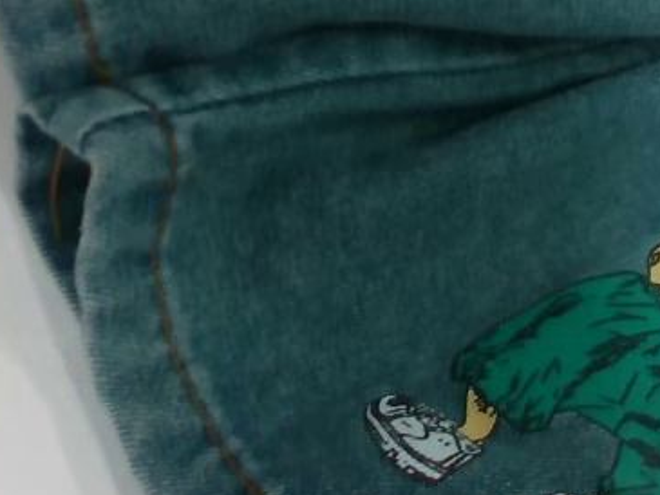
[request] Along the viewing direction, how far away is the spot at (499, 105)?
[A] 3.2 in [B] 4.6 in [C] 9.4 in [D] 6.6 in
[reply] [C]
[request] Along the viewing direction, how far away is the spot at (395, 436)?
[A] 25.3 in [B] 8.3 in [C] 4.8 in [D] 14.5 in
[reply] [B]
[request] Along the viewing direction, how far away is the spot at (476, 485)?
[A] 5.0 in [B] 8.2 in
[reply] [B]
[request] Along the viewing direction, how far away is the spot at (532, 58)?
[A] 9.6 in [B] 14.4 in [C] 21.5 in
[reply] [A]
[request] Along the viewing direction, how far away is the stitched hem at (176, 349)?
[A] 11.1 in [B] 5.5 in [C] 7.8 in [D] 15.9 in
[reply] [C]
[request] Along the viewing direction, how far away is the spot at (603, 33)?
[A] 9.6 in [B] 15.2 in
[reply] [A]
